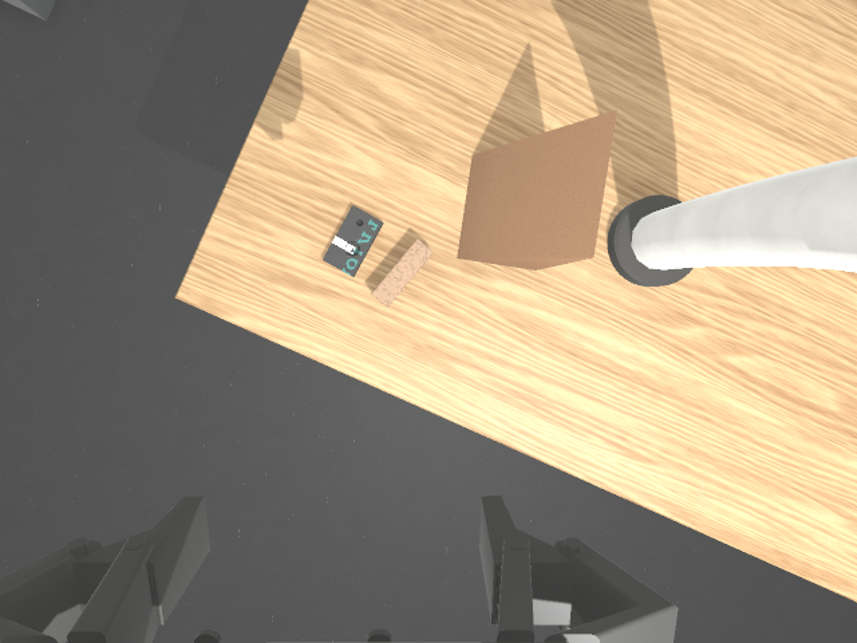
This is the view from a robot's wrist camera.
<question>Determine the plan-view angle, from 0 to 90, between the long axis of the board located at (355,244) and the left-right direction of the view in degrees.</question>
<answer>61</answer>
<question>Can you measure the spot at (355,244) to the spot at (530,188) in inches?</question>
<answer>7.0</answer>
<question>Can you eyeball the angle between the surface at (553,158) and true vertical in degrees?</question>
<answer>28</answer>
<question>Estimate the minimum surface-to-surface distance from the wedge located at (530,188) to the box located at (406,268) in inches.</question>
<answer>1.0</answer>
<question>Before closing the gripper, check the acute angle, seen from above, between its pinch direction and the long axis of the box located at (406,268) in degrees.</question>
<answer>50</answer>
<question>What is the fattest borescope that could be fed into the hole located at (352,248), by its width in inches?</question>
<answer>0.6</answer>
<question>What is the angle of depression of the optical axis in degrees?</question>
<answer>86</answer>
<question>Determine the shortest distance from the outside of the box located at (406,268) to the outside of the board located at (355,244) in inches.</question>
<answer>1.0</answer>
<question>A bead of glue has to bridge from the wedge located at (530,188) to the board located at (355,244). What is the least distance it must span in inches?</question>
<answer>3.0</answer>
